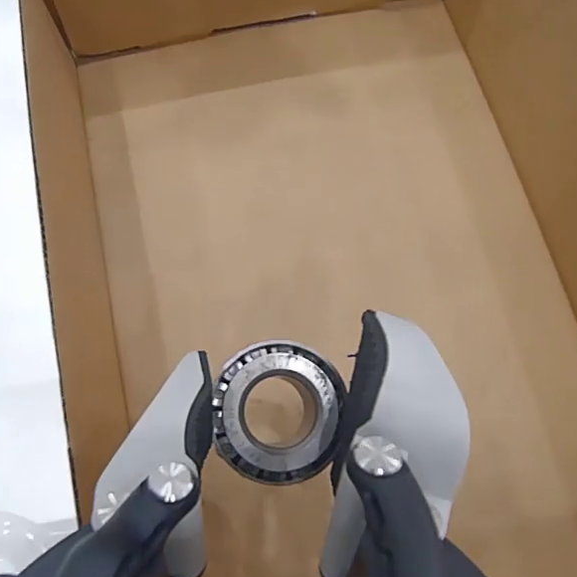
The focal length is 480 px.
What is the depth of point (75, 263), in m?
0.17
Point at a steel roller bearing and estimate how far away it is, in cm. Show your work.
Position in the image: (306, 448)
Endpoints: (278, 341), (278, 483)
Size in pixels = 483 − 341 = 142 px
True size ≈ 3.5 cm
Depth = focal length × true size ÷ size in pixels = 480 × 3.5 ÷ 142 = 11.8 cm
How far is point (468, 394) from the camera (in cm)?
19.6
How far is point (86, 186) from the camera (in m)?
0.21
